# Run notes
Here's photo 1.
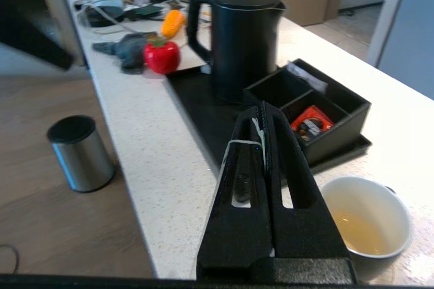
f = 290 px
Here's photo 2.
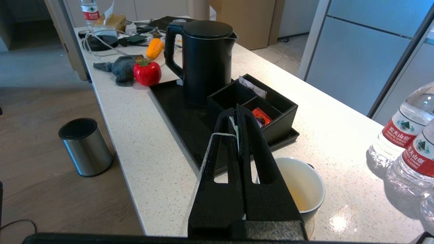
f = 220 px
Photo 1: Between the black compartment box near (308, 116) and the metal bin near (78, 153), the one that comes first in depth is the black compartment box.
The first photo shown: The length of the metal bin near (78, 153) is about 39.2 cm.
